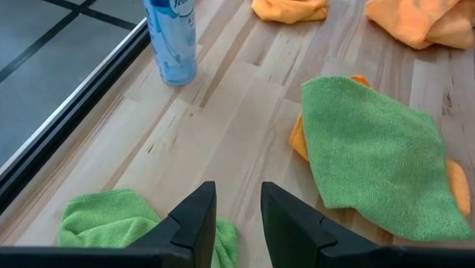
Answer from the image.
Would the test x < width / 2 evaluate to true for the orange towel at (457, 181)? No
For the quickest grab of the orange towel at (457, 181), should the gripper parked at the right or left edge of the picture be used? Right
